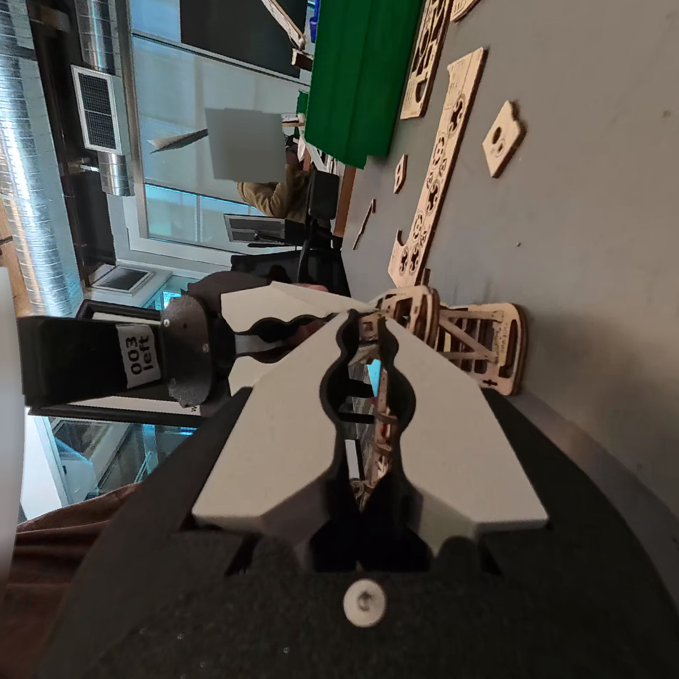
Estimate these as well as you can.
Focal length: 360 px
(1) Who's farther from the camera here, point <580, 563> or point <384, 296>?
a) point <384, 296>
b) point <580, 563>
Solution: a)
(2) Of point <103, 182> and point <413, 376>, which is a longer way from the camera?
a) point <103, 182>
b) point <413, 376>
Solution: a)
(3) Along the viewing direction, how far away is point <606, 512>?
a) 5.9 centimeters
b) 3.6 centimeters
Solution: a)
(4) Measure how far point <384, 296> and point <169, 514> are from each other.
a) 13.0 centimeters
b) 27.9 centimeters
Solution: a)
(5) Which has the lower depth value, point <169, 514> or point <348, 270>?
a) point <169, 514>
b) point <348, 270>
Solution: a)
